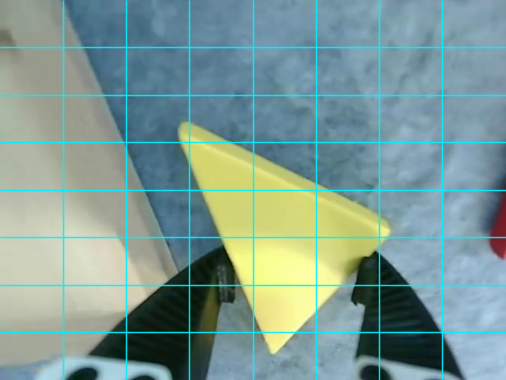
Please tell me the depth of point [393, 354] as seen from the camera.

80 millimeters from the camera.

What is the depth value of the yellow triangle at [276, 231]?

106 millimeters, roughly.

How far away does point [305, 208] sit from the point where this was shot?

Roughly 102 millimeters.

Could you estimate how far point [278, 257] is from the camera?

I'd estimate 110 millimeters.

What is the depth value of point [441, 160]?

Somewhere near 102 millimeters.

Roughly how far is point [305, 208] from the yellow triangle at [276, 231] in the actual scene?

Roughly 11 millimeters.

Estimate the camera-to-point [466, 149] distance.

101 millimeters or so.

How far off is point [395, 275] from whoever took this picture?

103 millimeters from the camera.

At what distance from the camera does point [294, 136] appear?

99 millimeters or so.

